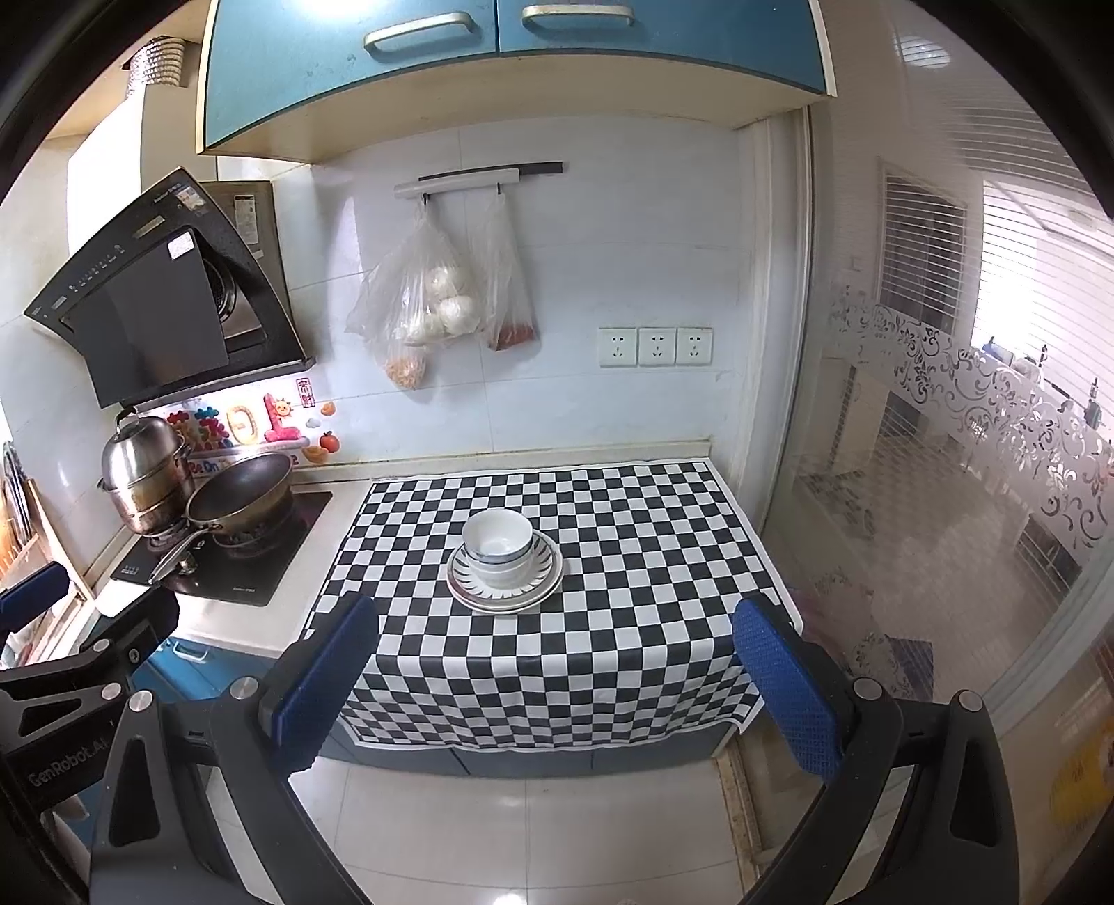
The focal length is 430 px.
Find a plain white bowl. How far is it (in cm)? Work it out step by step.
Position in the image: (496, 535)
Opposite edges: (462, 537), (532, 537)
Apparent size = 532 - 462 = 70 px
Real size ≈ 10.9 cm
Distance = focal length · real size / apparent size = 430 · 10.9 / 70 = 67.0 cm
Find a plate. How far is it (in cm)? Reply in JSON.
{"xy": [481, 598], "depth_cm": 64.7}
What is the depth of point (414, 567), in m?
0.755
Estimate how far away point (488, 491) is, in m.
0.946
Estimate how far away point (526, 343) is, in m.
0.873
